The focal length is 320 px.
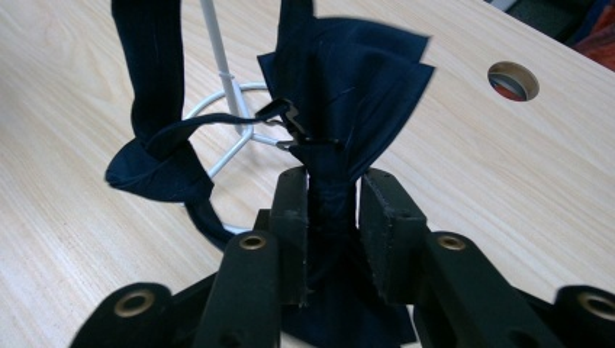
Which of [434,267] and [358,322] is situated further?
[358,322]

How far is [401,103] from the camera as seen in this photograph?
0.296 ft

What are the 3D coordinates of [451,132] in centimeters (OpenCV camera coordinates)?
(12.7, -3.7, 27.3)

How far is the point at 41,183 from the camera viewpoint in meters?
0.24

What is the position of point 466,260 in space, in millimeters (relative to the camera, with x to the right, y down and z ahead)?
(34, 18, 66)

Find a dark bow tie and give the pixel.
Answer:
(341, 109)

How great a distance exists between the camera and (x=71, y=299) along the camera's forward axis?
0.669 feet

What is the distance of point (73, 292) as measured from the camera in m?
0.21

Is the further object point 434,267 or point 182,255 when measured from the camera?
point 182,255

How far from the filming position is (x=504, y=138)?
273 millimetres

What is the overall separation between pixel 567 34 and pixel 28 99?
1.16 meters

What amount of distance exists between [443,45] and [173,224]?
0.982ft

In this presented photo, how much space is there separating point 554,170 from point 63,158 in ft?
1.31

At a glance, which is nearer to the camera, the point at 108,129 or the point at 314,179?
the point at 314,179

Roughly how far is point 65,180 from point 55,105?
75 mm

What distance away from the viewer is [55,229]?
222 mm

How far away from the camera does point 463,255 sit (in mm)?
68

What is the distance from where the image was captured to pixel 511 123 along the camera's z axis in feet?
0.92
